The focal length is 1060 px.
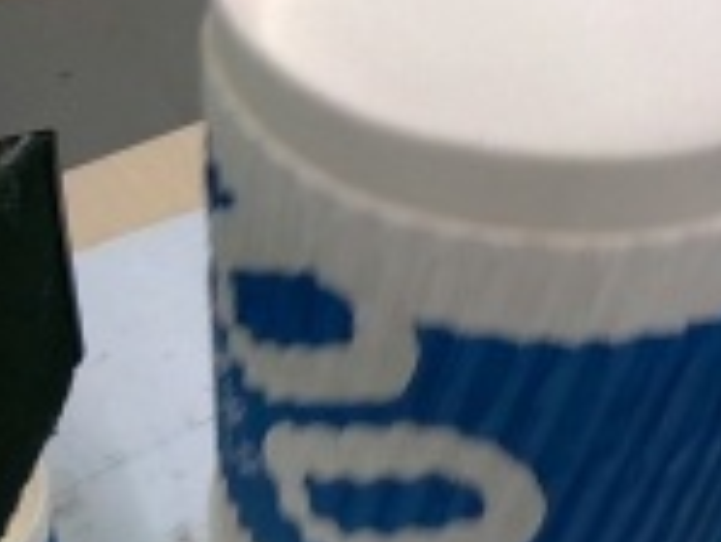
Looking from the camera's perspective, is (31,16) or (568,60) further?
(31,16)

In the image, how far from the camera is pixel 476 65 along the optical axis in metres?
0.089

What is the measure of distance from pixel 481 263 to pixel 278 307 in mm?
22

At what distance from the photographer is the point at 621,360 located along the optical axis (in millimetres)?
87

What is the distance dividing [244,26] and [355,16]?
0.44 inches

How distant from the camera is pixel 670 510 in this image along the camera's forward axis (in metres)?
0.100

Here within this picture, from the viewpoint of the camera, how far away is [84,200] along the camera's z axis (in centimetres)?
60.7

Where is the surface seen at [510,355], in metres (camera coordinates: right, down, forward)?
(0.012, 0.007, 0.086)

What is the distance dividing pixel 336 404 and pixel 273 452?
0.050ft

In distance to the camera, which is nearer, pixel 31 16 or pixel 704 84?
pixel 704 84

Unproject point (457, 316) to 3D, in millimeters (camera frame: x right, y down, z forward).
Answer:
(8, 4, 85)

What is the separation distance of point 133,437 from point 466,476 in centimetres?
40.7

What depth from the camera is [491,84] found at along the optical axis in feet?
0.287

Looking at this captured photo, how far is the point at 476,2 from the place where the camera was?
9.6cm

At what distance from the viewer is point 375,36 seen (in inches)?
3.61

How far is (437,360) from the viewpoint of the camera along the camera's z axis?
0.088m

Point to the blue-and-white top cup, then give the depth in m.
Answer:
[534,399], 0.089 m

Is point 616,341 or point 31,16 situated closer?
point 616,341
